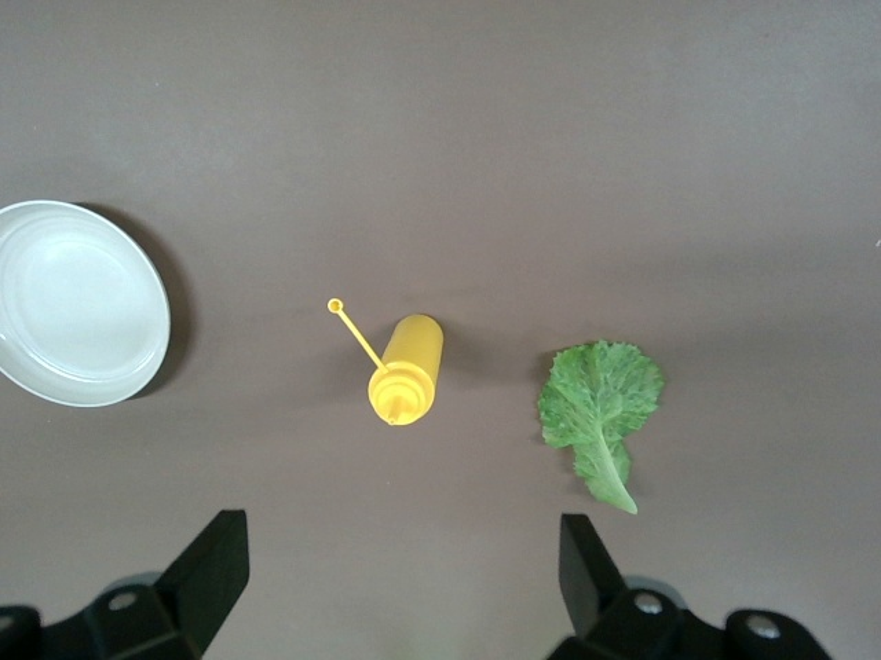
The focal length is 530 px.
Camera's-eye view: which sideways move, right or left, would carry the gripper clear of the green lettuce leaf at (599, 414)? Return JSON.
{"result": "left"}
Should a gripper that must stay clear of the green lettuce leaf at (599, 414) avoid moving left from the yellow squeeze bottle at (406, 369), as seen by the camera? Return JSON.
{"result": "no"}
